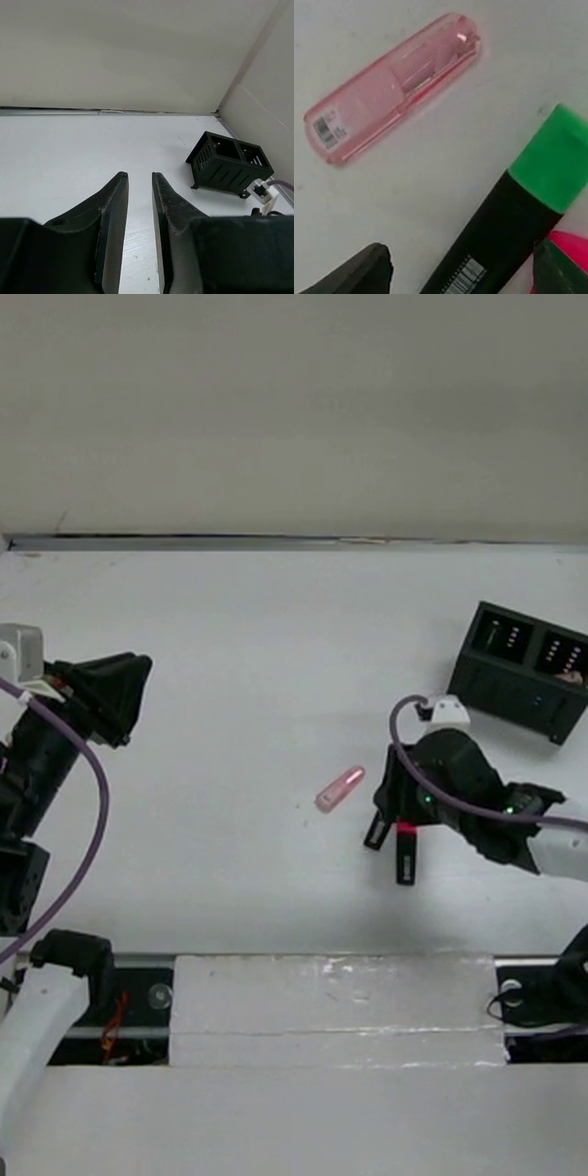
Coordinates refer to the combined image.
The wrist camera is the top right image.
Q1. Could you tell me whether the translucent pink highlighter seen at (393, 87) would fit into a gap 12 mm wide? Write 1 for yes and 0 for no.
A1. 0

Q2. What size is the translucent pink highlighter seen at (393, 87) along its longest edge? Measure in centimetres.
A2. 8.5 cm

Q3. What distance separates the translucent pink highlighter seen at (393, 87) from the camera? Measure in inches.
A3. 8.3 in

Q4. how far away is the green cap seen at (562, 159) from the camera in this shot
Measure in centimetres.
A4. 17.9 cm

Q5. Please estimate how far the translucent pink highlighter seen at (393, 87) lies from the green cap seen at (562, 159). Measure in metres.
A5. 0.078 m

